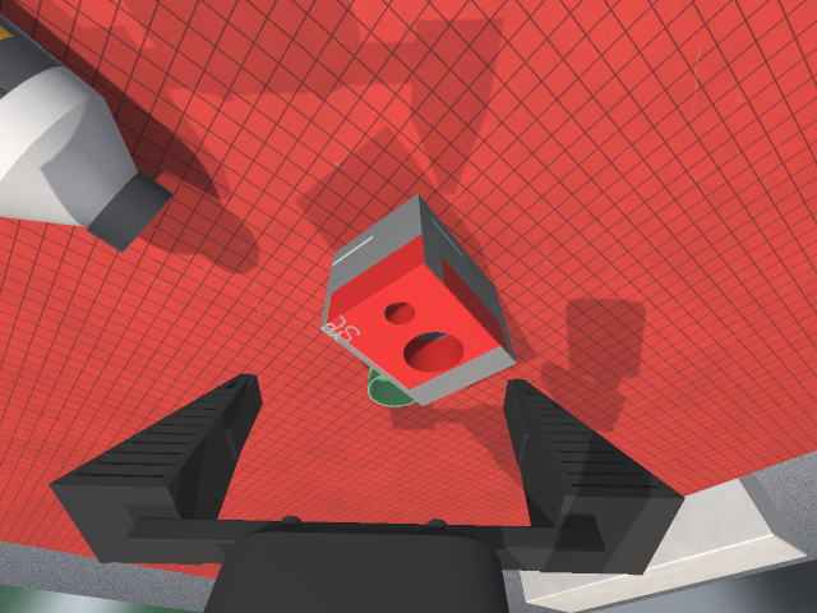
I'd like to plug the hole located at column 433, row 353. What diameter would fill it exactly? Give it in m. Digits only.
0.026
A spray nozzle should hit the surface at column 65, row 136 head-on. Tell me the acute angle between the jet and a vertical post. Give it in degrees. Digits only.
65
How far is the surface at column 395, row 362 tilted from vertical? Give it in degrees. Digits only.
90
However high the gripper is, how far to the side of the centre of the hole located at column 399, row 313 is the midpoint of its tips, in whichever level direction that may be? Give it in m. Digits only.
0.016
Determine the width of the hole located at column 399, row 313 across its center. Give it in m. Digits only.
0.012
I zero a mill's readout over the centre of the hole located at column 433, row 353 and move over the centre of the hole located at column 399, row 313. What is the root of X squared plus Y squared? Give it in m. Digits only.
0.028
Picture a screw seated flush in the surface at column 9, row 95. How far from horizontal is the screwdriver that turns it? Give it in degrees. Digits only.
33
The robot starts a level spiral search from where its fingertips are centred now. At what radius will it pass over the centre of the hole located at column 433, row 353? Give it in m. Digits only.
0.023
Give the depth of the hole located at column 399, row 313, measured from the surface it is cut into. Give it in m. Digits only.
0.008
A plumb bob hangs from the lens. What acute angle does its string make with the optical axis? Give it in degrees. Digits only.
42
